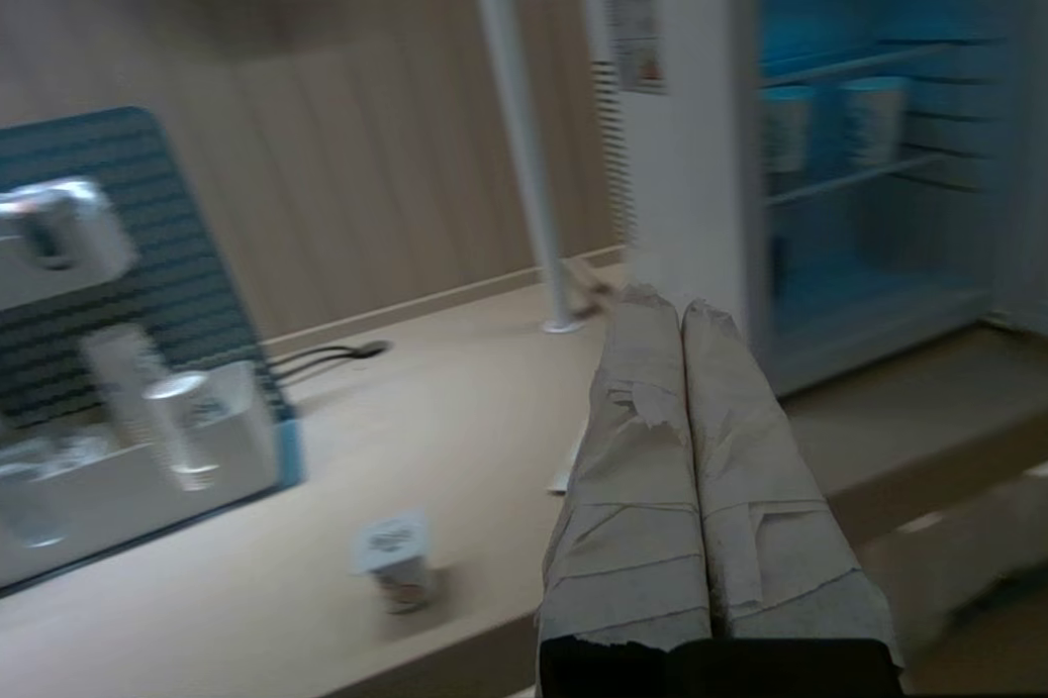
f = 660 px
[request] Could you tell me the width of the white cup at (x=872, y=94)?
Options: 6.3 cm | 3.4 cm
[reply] 6.3 cm
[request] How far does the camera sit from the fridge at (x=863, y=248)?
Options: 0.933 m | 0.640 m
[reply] 0.933 m
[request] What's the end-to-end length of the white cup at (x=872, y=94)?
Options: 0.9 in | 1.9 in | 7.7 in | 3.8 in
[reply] 3.8 in
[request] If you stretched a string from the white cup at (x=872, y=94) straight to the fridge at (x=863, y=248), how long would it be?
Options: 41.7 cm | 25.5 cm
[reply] 25.5 cm
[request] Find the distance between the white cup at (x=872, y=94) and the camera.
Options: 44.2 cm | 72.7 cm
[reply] 72.7 cm
